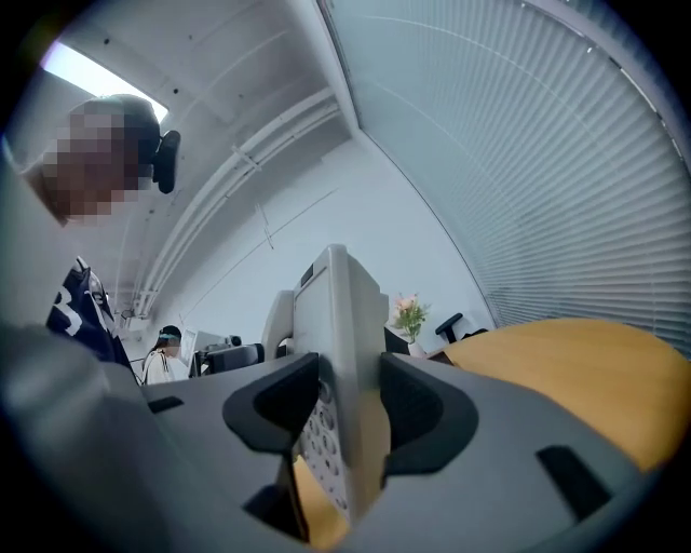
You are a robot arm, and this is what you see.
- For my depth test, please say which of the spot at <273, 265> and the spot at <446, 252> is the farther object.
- The spot at <273, 265>
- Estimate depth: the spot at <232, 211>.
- 191 centimetres
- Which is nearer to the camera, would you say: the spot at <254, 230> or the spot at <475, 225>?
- The spot at <475, 225>
